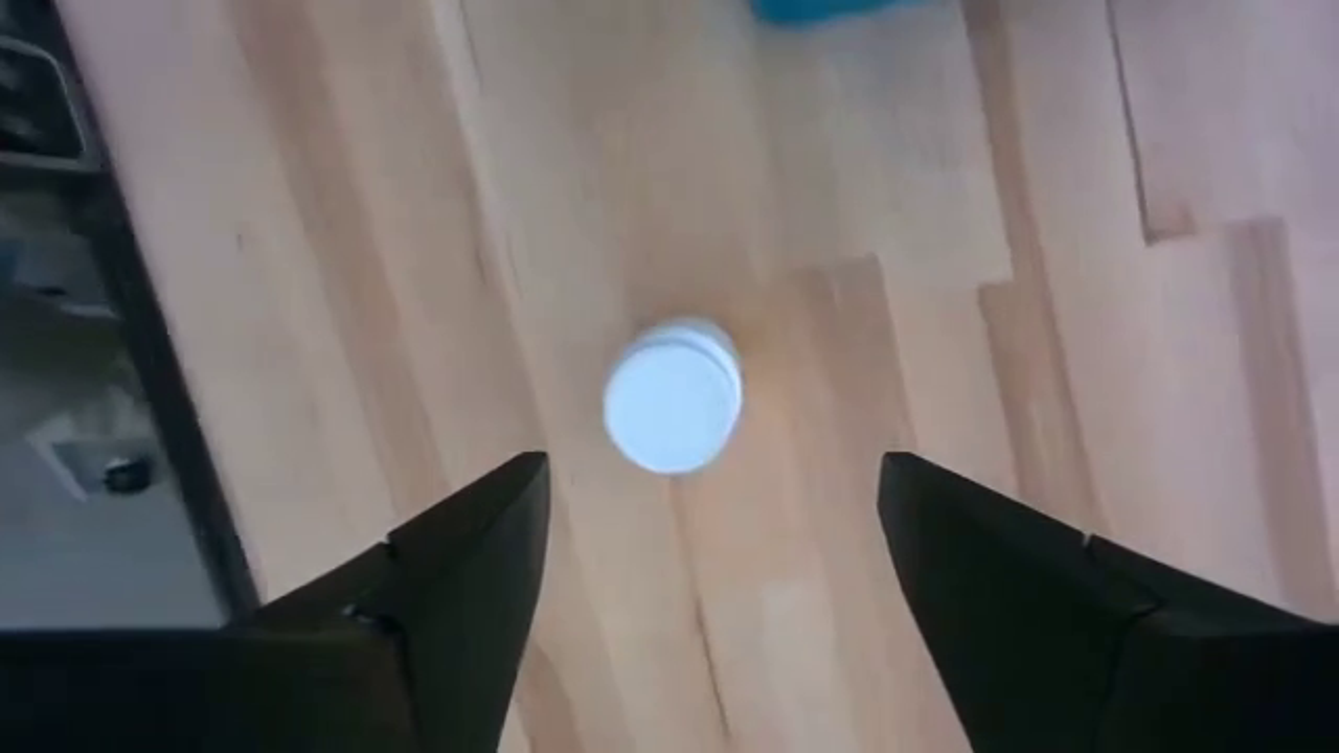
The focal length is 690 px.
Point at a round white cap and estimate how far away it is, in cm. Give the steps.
Location: (672, 390)
Endpoints: (640, 465), (702, 340)
Size in pixels = sqrt((702 - 640)**2 + (465 - 340)**2) = 140 px
Real size ~ 3.8 cm
Distance from the camera = focal length * real size / size in pixels = 690 * 3.8 / 140 = 18.7 cm
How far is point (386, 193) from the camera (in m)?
0.26
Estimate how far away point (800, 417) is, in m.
0.25
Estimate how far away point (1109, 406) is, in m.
0.24
